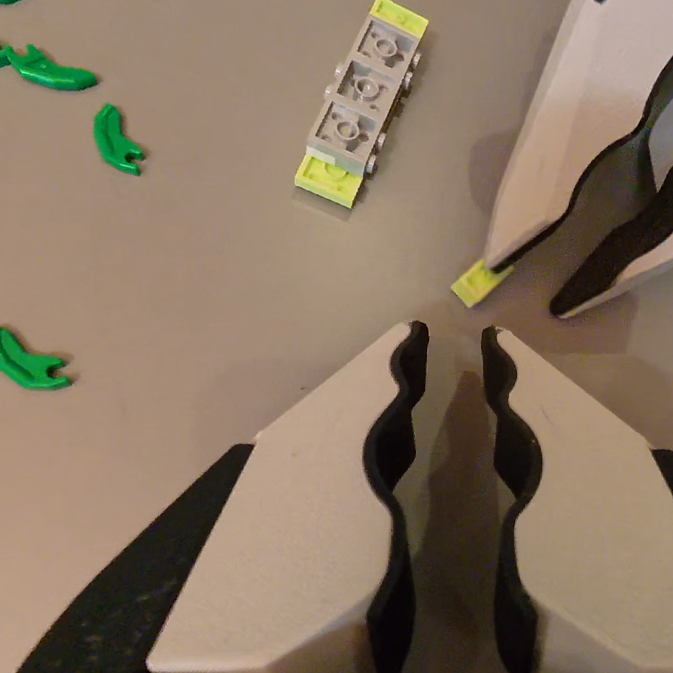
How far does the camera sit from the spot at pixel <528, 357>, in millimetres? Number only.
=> 114
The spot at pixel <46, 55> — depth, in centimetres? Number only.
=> 17.7
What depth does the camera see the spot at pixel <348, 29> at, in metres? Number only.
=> 0.193
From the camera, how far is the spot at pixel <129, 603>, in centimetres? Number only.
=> 7.5
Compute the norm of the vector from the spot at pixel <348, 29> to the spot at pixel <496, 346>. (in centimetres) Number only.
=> 12.3
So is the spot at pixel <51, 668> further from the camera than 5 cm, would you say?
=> Yes.
